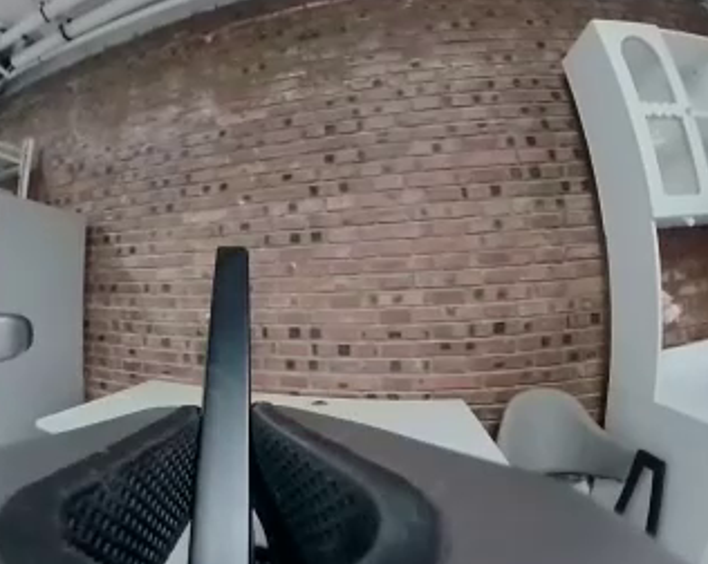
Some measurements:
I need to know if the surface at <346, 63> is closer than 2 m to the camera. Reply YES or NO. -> YES.
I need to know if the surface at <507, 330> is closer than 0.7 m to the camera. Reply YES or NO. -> NO.
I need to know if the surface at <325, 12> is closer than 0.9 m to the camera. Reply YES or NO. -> NO.
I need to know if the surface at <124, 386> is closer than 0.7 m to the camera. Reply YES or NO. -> NO.
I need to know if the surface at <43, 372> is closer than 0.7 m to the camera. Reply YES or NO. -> NO.
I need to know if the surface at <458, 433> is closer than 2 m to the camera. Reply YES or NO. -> YES.
